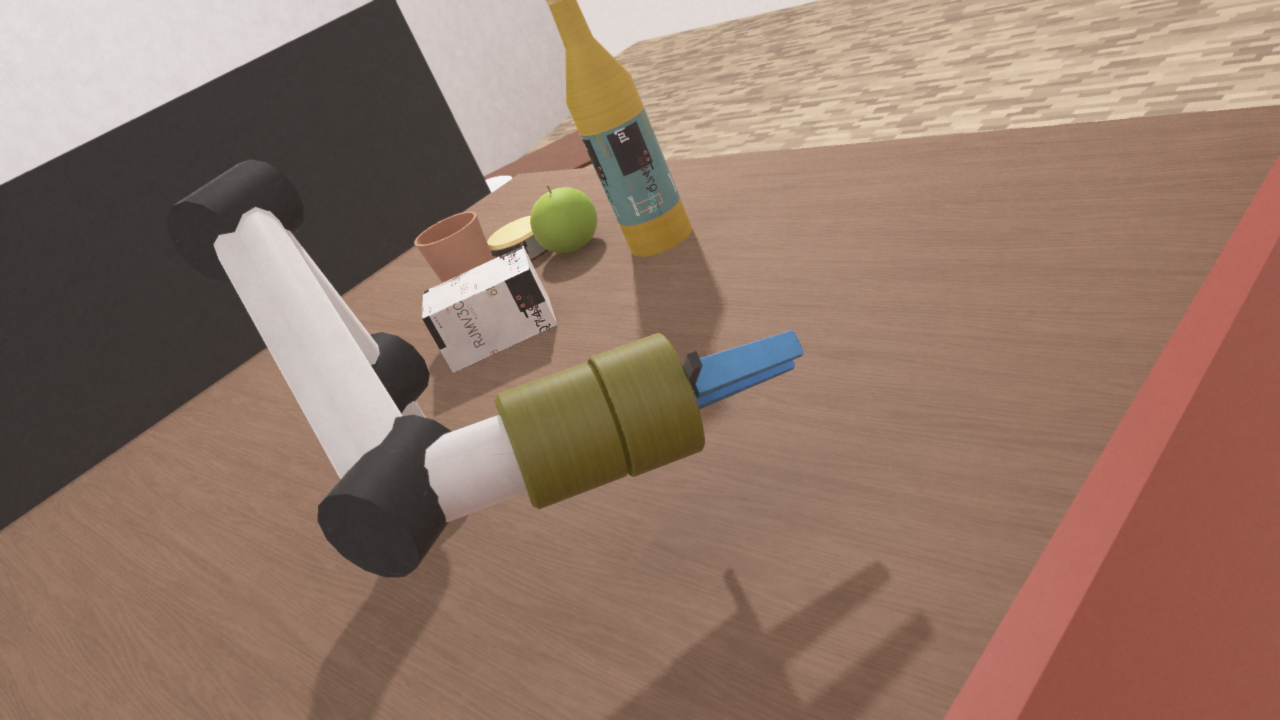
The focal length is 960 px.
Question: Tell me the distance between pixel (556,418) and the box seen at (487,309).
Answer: 47.2 cm

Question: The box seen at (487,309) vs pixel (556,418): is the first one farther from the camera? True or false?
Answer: true

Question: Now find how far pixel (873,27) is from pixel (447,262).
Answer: 446.9 cm

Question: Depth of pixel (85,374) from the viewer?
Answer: 130.3 cm

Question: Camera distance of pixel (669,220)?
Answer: 106.7 cm

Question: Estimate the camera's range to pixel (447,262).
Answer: 108.7 cm

